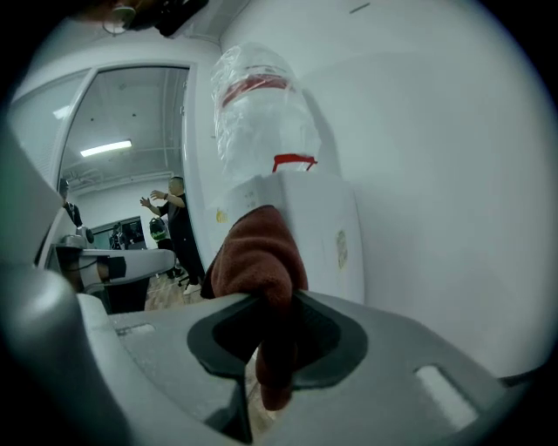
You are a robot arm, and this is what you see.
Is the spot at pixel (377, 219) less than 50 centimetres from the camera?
yep
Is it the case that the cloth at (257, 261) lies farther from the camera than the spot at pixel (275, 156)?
nope
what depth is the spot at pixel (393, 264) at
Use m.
around 0.264 metres
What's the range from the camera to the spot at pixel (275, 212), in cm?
around 12.0 centimetres
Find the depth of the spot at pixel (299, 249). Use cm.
around 12.4 centimetres
